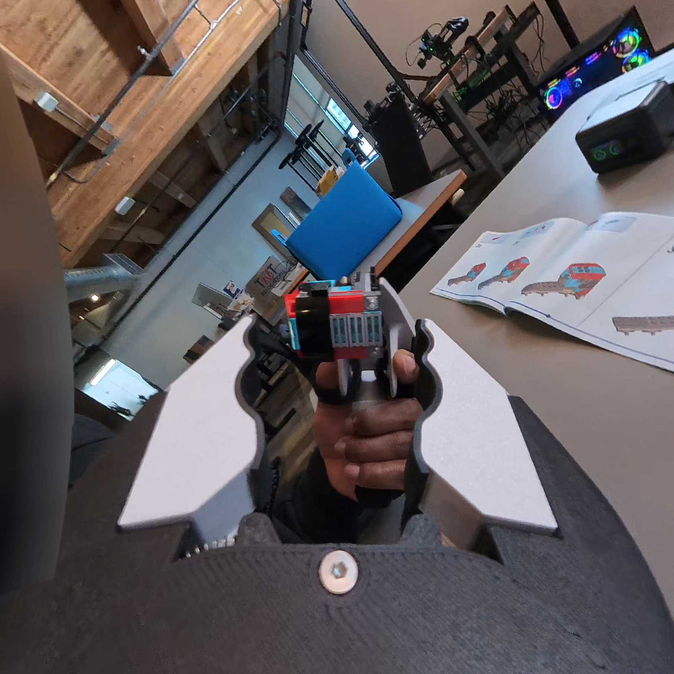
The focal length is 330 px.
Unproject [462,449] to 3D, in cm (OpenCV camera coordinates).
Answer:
(2.9, 2.6, 7.4)

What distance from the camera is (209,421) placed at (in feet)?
0.264

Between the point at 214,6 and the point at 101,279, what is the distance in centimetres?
358.3

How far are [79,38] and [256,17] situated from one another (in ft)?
6.552

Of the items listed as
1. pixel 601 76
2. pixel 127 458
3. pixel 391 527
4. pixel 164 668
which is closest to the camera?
pixel 164 668

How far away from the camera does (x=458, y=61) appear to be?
2.279 metres

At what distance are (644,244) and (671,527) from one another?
22.9 centimetres

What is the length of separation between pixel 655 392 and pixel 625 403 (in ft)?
0.055

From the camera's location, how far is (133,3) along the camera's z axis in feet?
9.503

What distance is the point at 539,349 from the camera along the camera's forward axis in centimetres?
29.7

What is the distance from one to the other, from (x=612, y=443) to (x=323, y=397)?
19.2cm

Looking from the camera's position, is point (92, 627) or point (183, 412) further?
point (183, 412)

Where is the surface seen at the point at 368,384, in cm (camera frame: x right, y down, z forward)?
(2.5, 3.9, 25.7)

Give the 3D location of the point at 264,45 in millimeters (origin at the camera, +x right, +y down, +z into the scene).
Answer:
(-1068, -4267, 4988)

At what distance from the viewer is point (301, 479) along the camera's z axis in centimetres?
30.2

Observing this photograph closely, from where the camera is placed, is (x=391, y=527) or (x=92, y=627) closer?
(x=92, y=627)

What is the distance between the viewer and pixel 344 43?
4.025 meters

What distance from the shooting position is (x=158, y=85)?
12.911 feet

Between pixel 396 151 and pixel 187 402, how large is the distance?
1.677 m

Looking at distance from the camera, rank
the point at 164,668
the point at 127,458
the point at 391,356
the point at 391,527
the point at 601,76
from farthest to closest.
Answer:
1. the point at 601,76
2. the point at 391,527
3. the point at 391,356
4. the point at 127,458
5. the point at 164,668

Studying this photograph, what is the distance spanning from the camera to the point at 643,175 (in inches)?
13.81

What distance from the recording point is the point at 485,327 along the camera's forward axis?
377 millimetres
